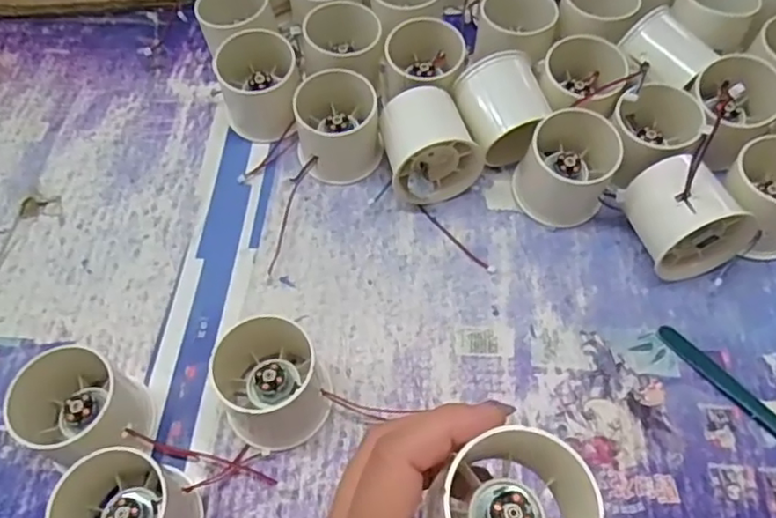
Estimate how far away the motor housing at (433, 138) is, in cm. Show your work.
Opposite edges: (432, 86), (432, 204)
Physical size ~ 7.4 cm
Size in pixels = 204 - 86 = 118 px
Focal length ~ 620 px
Depth = focal length * physical size / size in pixels = 620 * 7.4 / 118 = 38.9 cm
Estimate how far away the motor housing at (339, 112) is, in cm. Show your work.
Opposite edges: (338, 68), (338, 185)
Physical size ~ 7.7 cm
Size in pixels = 185 - 68 = 117 px
Depth = focal length * physical size / size in pixels = 620 * 7.7 / 117 = 40.8 cm
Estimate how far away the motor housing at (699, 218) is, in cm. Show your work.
Opposite edges: (660, 160), (717, 267)
Physical size ~ 6.9 cm
Size in pixels = sqrt((717 - 660)**2 + (267 - 160)**2) = 121 px
Depth = focal length * physical size / size in pixels = 620 * 6.9 / 121 = 35.4 cm
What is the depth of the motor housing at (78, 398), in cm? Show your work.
Opposite edges: (2, 411), (154, 411)
Physical size ~ 7.7 cm
Size in pixels = 154 - 2 = 152 px
Depth = focal length * physical size / size in pixels = 620 * 7.7 / 152 = 31.4 cm
